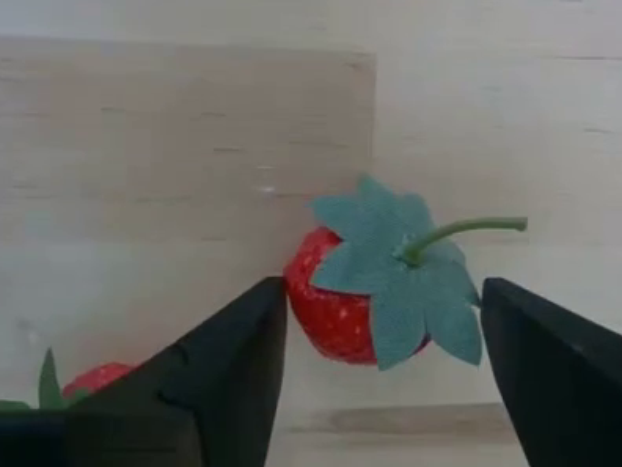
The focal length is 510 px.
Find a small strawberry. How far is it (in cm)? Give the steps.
Position in the image: (380, 291)
Endpoints: (297, 253), (478, 302)
Apparent span = √((478 - 297)² + (302 - 253)²) = 188 px
Physical span ≈ 3.8 cm
Depth = focal length × physical span / apparent span = 510 × 3.8 / 188 = 10.3 cm
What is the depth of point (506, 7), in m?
0.116
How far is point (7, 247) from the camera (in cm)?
11.4
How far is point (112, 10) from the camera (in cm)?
10.7
